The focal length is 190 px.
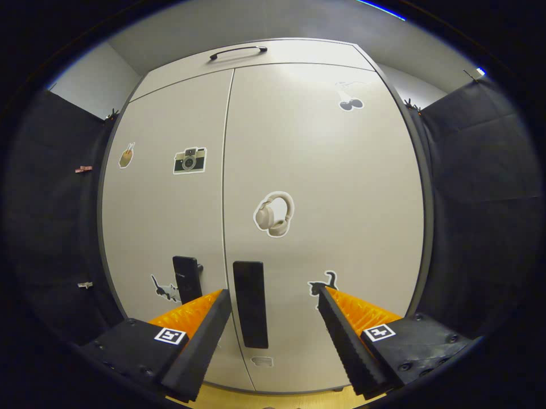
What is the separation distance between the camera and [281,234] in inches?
7.51

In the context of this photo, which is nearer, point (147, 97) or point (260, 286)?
point (260, 286)

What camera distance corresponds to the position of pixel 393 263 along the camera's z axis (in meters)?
0.178

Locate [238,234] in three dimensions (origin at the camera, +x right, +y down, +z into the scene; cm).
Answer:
(-3.8, 3.8, 19.4)

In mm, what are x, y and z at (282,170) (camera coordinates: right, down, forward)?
(10, -43, 195)

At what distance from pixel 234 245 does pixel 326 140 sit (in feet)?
0.563

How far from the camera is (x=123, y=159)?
0.215 m

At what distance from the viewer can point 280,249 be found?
0.623 ft

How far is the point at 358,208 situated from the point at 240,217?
0.131m

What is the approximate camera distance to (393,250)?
0.179 metres

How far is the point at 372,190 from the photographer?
0.186 m

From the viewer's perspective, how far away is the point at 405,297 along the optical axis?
6.74 inches

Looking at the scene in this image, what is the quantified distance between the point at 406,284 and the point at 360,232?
4.74 inches

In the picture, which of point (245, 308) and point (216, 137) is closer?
point (245, 308)

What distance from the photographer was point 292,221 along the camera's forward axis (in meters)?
0.191

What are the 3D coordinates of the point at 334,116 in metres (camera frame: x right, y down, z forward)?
(0.076, -0.126, 0.194)

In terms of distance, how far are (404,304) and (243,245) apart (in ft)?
0.816

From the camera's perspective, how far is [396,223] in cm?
18.1

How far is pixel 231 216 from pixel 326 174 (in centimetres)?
11.7

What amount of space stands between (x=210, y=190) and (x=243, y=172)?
4.4 cm
